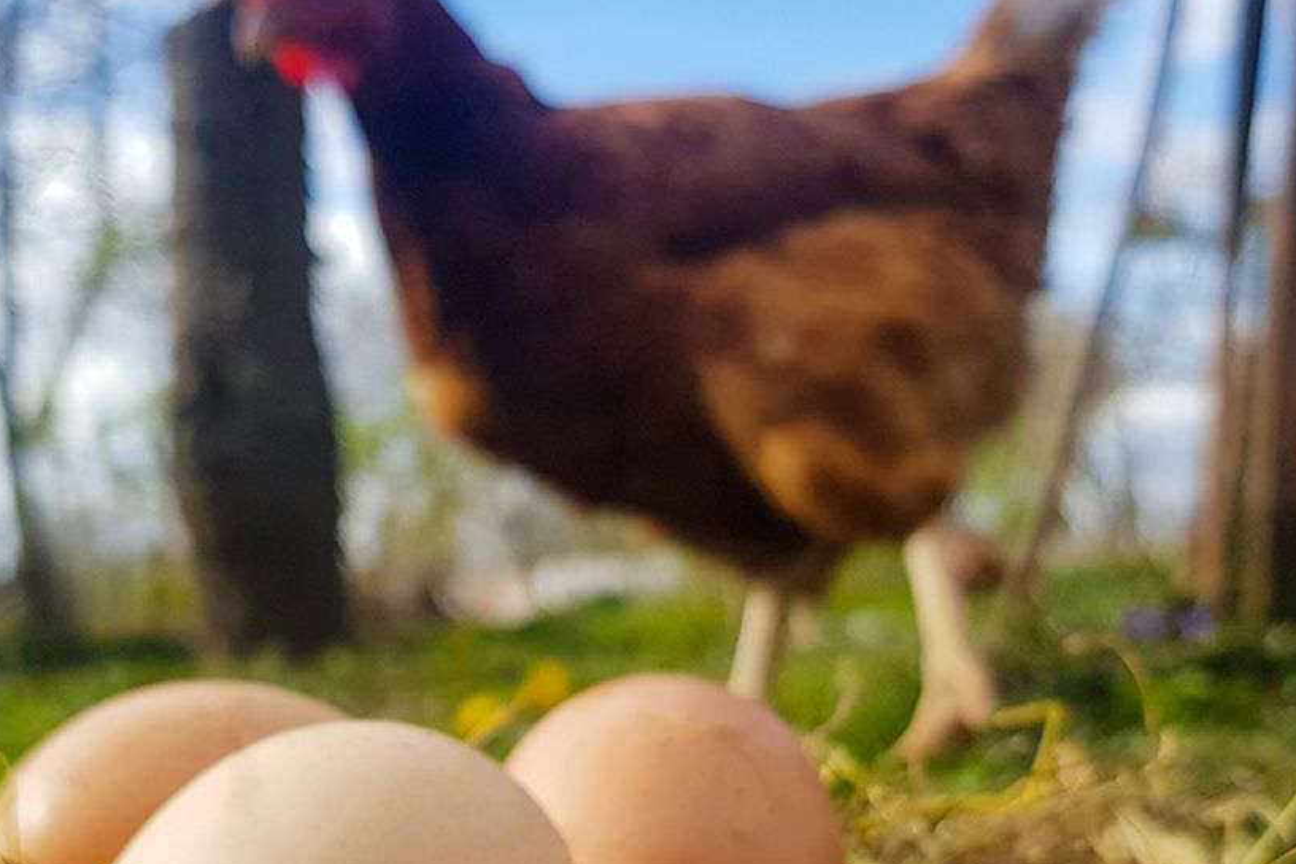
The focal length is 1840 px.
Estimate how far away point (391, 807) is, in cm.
23.3
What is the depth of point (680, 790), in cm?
26.7
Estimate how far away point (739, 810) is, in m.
0.266
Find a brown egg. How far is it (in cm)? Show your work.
Pixel: (123, 780)
Edge pixels: (16, 861), (273, 685)
Size in pixels = sqrt((273 - 16)**2 + (861 - 685)**2) = 311 px
True size ~ 4.6 cm
Depth = focal length * true size / size in pixels = 1840 * 4.6 / 311 = 27.2 cm
